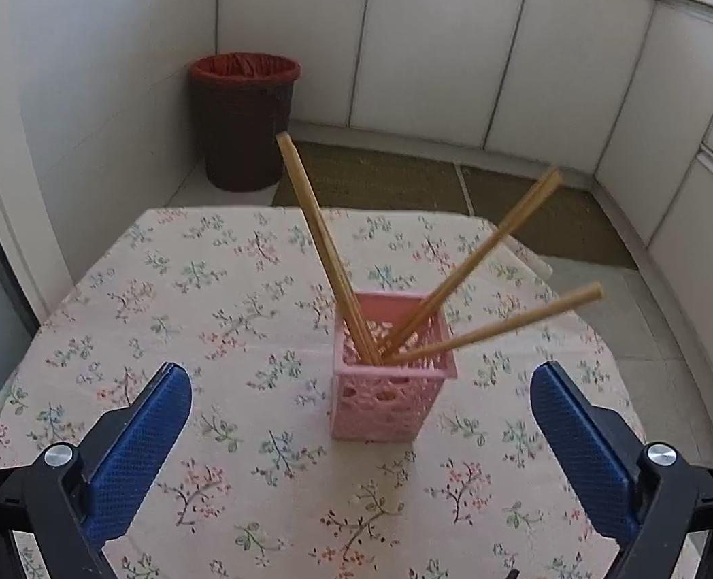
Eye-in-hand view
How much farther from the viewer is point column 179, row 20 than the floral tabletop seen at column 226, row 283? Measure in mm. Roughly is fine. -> 303 millimeters
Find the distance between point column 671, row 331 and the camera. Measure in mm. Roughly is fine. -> 821 millimeters
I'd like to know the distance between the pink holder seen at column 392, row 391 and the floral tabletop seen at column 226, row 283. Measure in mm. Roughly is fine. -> 231 millimeters
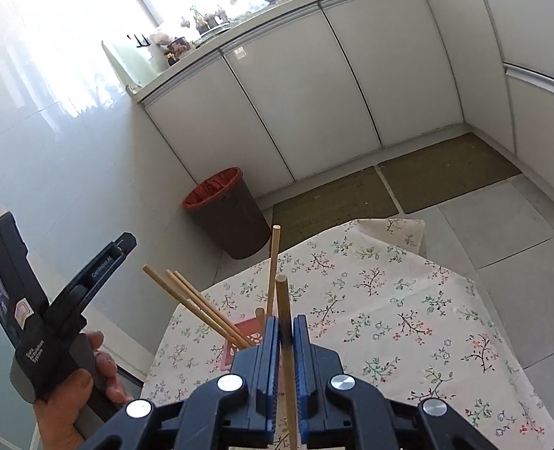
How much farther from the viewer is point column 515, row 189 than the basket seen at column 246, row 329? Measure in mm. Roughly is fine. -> 349 millimeters
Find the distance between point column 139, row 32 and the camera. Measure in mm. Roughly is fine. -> 1204 millimeters
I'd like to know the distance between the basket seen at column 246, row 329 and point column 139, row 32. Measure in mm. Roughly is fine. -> 1611 millimeters
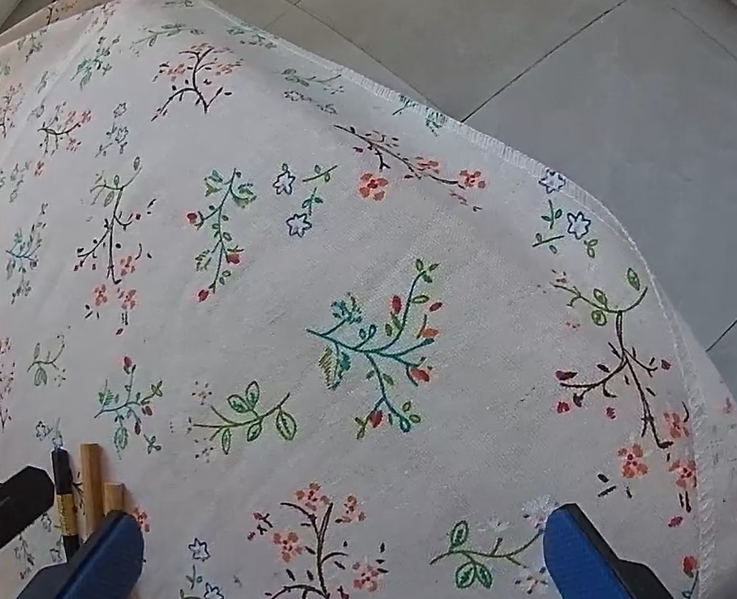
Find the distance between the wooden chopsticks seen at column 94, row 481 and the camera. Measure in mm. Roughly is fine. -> 184 millimeters
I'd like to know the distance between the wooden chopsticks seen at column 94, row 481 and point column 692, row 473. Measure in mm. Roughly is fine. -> 229 millimeters
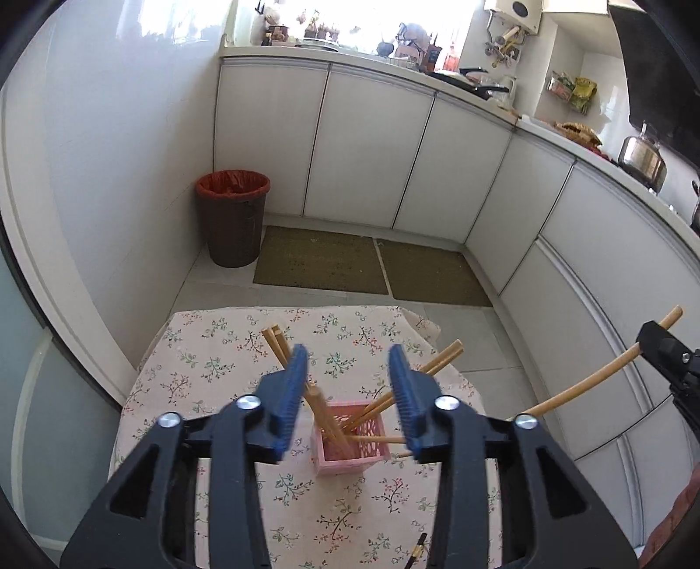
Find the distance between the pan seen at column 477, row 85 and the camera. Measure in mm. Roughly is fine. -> 841 millimeters
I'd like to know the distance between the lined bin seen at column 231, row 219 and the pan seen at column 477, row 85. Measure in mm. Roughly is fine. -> 1155 millimeters
